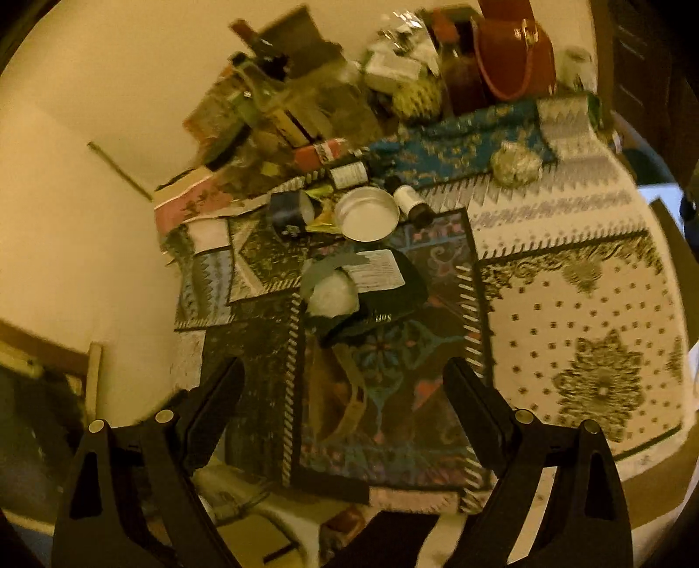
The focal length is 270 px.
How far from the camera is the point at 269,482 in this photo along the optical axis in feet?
0.850

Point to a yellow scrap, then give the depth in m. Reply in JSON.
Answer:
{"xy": [321, 228], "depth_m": 0.329}

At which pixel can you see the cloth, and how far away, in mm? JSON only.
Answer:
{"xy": [393, 350], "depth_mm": 248}

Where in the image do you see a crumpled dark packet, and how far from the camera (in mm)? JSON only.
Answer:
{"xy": [365, 298], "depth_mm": 217}

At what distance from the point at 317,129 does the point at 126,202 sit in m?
0.822

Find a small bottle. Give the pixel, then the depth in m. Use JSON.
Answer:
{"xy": [413, 203], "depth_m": 0.269}

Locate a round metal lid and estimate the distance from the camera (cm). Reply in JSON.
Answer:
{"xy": [367, 214], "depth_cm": 29.6}

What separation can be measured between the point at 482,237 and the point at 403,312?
0.385 ft

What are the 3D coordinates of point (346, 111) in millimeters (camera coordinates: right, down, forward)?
(7, -257, 328)

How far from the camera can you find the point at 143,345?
28.56 inches

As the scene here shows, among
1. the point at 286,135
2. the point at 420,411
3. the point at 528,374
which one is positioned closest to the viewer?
the point at 528,374

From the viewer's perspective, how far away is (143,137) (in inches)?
22.90

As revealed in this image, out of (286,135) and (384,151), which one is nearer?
(384,151)

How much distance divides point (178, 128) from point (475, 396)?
0.899m

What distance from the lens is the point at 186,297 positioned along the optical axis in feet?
1.478

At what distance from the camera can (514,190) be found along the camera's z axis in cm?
23.4

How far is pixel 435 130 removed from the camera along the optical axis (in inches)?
11.55

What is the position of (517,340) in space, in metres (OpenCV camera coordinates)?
(0.149, 0.043, 0.191)

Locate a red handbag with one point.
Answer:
(513, 57)

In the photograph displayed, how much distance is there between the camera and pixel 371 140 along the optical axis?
0.348 meters

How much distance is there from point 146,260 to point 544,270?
1071 millimetres

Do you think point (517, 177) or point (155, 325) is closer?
point (517, 177)

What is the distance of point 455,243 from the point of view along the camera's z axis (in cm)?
25.2
